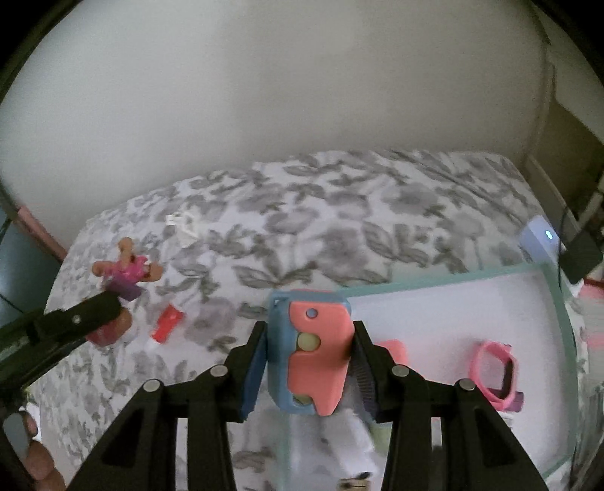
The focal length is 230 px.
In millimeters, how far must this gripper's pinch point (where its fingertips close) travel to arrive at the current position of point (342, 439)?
108

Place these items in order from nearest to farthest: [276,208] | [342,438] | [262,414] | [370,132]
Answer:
[342,438], [262,414], [276,208], [370,132]

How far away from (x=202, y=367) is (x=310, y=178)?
29.1 centimetres

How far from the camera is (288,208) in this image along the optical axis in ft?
1.006

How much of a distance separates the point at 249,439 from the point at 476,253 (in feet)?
0.996

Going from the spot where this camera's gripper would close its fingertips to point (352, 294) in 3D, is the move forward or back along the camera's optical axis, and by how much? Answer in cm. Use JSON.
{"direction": "forward", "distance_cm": 7.2}

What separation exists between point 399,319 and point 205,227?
0.296 m

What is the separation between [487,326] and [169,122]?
2.003 ft

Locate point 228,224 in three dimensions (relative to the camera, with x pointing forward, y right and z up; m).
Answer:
(0.319, -0.112, 0.060)

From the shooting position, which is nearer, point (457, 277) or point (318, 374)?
point (318, 374)

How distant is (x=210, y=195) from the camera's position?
374 mm

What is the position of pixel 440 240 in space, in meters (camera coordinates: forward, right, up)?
(0.228, 0.150, 0.029)

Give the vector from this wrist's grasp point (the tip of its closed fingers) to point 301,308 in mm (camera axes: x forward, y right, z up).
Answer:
(-31, -3, 19)

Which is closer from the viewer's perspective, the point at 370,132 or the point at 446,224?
the point at 446,224

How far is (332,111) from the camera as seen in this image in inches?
13.18

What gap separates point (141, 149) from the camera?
0.398m

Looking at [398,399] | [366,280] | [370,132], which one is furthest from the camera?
[370,132]

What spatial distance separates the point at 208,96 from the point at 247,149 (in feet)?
0.456

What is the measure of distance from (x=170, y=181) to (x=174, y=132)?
0.447ft

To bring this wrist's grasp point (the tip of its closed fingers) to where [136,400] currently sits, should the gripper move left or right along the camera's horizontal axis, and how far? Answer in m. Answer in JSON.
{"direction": "left", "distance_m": 0.057}

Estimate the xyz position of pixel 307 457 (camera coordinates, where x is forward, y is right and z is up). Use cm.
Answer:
(14.9, 0.1, -16.4)

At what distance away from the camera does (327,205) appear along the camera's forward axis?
0.965 feet

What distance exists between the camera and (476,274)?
175mm

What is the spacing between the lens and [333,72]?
0.276m

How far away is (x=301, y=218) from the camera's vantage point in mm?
291

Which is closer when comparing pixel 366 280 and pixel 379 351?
pixel 379 351

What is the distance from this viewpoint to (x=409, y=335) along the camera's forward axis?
187 mm
